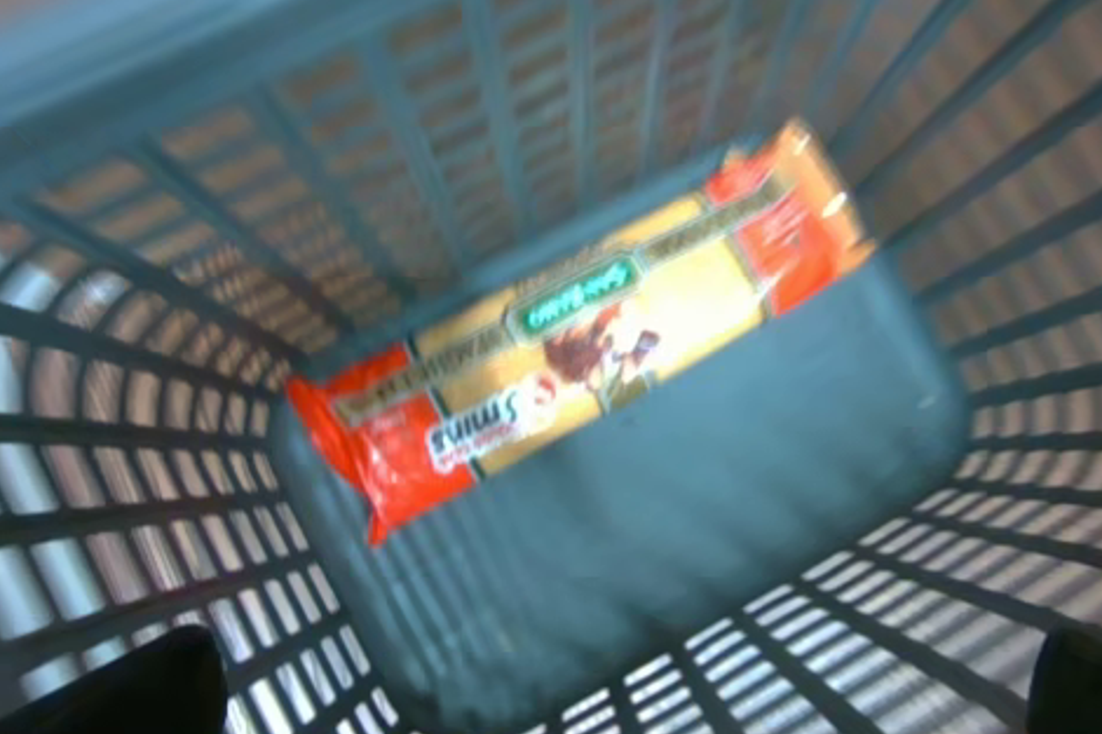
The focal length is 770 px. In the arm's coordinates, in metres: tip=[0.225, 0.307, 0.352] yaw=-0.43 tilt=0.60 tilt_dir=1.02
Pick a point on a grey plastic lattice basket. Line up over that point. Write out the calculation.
Grey plastic lattice basket: at (709, 624)
Going straight down, the gripper lands at: (562, 543)
Gap right in the picture ≈ 0.081 m
Gap up in the picture ≈ -0.043 m
Picture right, in the arm's axes = (cos(yaw), sin(yaw)) = (cos(-0.43), sin(-0.43)) = (0.909, -0.417)
Picture up, in the arm's axes = (-sin(yaw), cos(yaw)) = (0.417, 0.909)
Move = gap right × picture right + gap up × picture up = 0.081 × (0.909, -0.417) + (-0.043) × (0.417, 0.909) = (0.056, -0.073) m
New position = tip + move = (0.225, 0.307) + (0.056, -0.073) = (0.281, 0.234) m
Length of the move = √(0.056² + (-0.073)²) = 0.092 m
Lined up before the move (within 0.02 m)? 0.092 ≥ 0.02, so no
